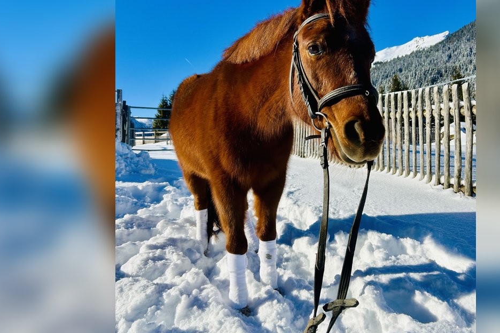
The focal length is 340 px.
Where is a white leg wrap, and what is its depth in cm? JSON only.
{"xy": [237, 279], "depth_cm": 137.9}
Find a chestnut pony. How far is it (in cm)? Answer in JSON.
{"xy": [265, 112], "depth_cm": 131.7}
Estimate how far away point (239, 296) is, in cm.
135.8
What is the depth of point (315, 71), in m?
1.063
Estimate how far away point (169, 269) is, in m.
1.553
